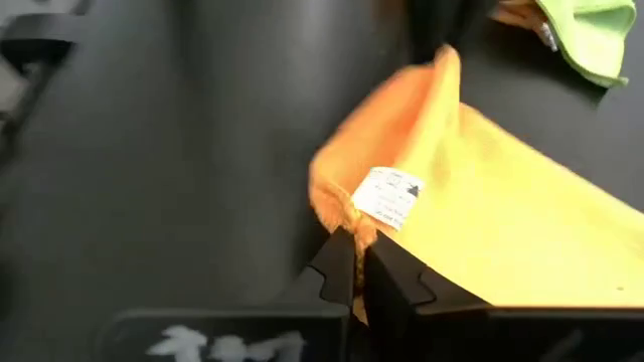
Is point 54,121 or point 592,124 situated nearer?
point 54,121

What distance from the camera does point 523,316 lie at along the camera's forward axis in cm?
3.4

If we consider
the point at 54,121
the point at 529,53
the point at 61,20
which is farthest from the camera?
the point at 529,53

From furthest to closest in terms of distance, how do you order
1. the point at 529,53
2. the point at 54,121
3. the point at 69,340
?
1. the point at 529,53
2. the point at 54,121
3. the point at 69,340

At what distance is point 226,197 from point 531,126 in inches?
8.13

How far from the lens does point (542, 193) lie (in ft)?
0.593

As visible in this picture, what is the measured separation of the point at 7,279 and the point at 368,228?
14.3cm

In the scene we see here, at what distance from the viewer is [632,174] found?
21.3 cm

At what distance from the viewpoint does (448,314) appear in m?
0.044

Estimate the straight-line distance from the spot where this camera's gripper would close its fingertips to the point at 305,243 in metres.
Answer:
0.049

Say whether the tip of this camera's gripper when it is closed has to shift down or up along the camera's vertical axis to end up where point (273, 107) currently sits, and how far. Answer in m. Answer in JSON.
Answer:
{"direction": "up", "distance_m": 0.064}

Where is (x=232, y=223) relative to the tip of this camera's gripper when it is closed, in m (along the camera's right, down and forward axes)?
(-0.054, 0.001, 0.044)

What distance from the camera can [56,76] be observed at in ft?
0.587

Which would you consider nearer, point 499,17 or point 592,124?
point 592,124

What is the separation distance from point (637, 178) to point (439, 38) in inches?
6.63

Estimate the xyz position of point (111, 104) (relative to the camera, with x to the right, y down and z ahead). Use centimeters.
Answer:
(-11.7, -4.3, 17.6)

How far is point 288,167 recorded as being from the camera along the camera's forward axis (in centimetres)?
17.4

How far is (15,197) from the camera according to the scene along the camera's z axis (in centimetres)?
14.2

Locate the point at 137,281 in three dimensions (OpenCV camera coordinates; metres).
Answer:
(-0.078, 0.041, 0.133)

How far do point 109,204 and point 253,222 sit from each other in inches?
2.59

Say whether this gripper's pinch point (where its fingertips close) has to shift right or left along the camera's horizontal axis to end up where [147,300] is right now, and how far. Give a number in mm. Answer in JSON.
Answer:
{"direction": "left", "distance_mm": 82}

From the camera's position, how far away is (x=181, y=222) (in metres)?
0.149

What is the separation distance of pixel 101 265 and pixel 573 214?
23.6cm

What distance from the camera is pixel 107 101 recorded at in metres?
0.176

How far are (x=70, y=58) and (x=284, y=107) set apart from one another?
127 millimetres

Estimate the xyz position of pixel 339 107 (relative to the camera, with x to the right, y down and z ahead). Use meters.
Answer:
(0.010, -0.047, 0.202)

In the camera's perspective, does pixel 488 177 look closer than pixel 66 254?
No
